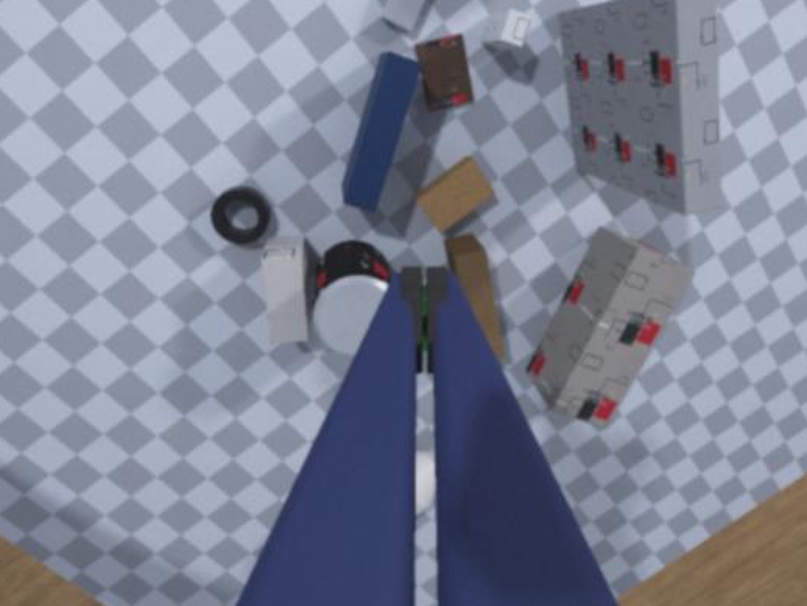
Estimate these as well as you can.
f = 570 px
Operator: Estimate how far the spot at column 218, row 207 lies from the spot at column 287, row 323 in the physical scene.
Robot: about 4.8 inches
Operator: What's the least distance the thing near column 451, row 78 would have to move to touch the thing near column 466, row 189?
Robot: about 1.9 inches
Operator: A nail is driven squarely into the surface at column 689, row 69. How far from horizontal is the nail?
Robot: about 90°
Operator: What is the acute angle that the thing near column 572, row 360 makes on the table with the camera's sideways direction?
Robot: about 68°
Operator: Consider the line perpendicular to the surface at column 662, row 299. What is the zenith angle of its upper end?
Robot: about 0°
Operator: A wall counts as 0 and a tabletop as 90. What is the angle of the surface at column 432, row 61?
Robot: about 90°
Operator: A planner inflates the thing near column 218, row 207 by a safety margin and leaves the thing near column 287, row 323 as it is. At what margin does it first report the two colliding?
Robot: about 0.3 inches
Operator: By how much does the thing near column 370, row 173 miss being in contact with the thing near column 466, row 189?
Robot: about 1.7 inches
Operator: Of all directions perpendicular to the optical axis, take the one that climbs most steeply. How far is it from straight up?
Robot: about 66°
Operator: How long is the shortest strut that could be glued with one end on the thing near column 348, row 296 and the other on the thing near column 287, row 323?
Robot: about 0.3 inches
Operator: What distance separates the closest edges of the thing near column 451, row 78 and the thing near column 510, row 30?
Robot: about 0.7 inches
